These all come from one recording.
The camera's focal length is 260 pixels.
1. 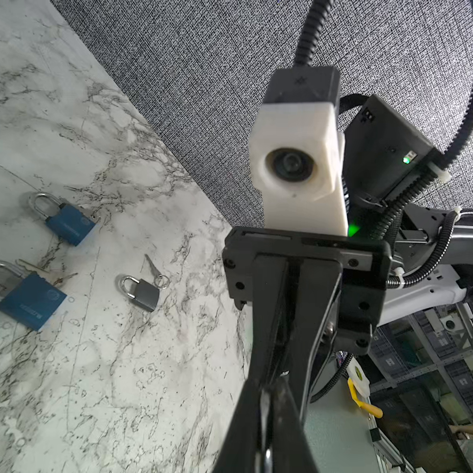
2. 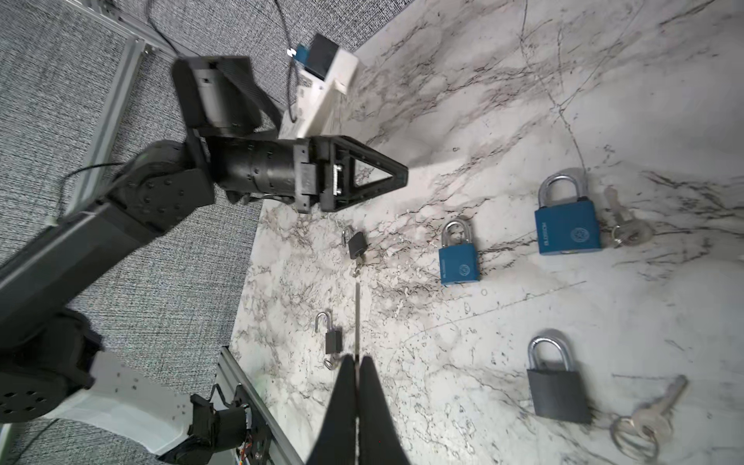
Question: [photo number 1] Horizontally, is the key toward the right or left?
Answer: left

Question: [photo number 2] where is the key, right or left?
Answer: right

